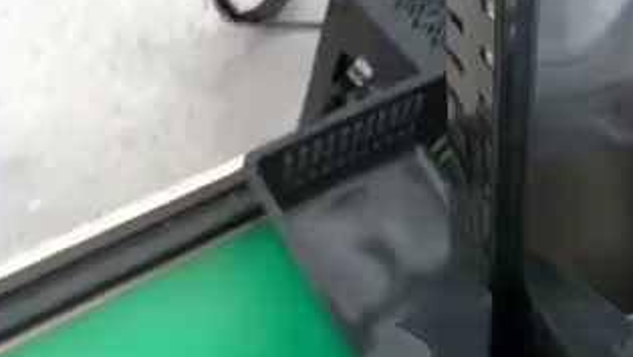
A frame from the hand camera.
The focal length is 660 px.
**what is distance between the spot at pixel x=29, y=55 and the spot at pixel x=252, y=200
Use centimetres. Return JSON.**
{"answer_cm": 107.0}

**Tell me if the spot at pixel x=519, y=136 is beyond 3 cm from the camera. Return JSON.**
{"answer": true}

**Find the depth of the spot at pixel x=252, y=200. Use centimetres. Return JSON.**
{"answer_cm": 29.2}

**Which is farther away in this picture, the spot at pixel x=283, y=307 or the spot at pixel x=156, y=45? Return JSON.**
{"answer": "spot at pixel x=156, y=45"}

